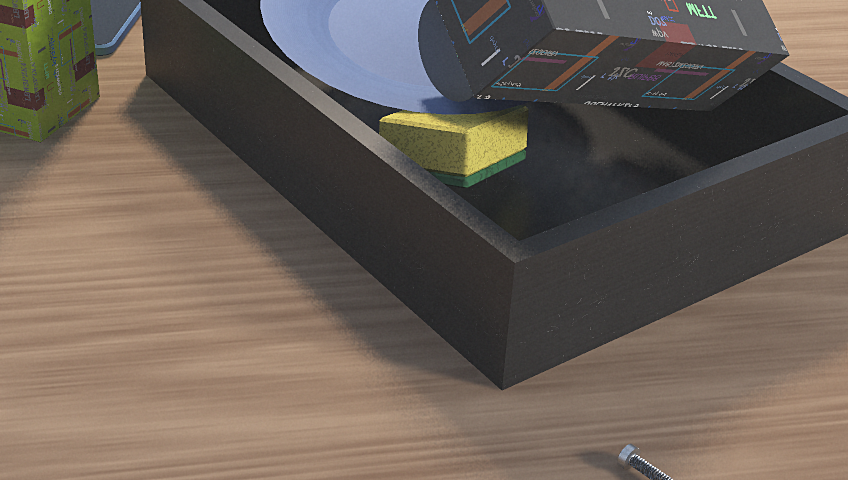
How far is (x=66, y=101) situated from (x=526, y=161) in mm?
285

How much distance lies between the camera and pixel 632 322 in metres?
0.691

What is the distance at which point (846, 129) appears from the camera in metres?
0.727

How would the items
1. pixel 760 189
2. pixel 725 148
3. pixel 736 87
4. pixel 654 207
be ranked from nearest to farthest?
pixel 654 207 < pixel 760 189 < pixel 736 87 < pixel 725 148

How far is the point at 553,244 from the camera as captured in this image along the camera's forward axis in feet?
2.046

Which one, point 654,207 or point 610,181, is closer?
point 654,207

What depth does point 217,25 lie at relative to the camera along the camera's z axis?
2.613 feet

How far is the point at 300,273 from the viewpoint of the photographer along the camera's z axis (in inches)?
28.49

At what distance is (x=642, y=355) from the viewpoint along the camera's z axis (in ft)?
2.228

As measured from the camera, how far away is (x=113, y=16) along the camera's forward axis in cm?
95.3

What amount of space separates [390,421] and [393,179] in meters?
0.123

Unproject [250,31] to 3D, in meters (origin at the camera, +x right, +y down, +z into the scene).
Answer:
(-0.117, -0.141, 0.919)

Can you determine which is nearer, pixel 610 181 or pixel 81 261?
pixel 81 261

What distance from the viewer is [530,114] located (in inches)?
34.40

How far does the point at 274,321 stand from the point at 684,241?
21.1cm

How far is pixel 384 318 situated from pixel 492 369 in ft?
0.233

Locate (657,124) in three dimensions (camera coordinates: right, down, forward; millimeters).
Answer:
(150, -74, 870)
